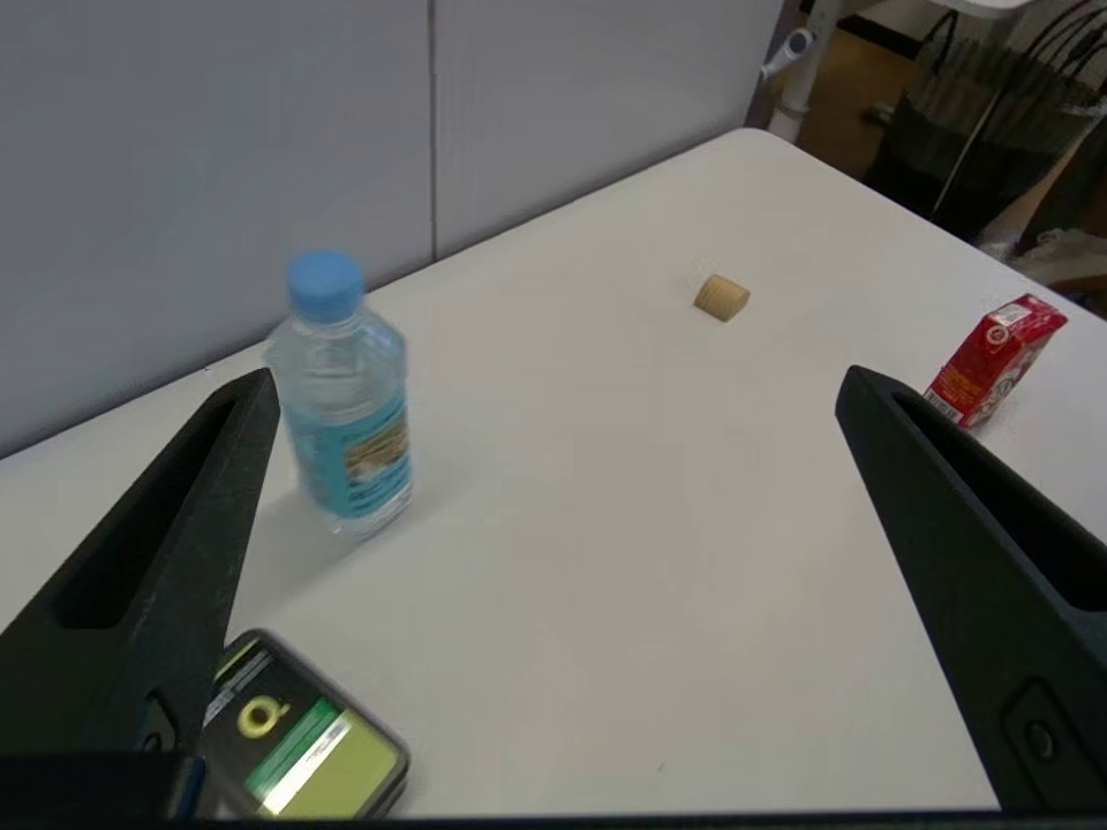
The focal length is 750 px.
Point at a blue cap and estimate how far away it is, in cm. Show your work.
Location: (323, 278)
Opposite edges: (288, 286), (363, 286)
Span in the image = 363 − 288 = 75 px
Real span ≈ 3.1 cm
Depth = focal length × real span ÷ span in the image = 750 × 3.1 ÷ 75 = 31.0 cm
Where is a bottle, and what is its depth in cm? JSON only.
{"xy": [339, 361], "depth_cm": 33.3}
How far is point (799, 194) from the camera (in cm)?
70.0
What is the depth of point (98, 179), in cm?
38.8
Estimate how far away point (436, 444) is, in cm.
48.3
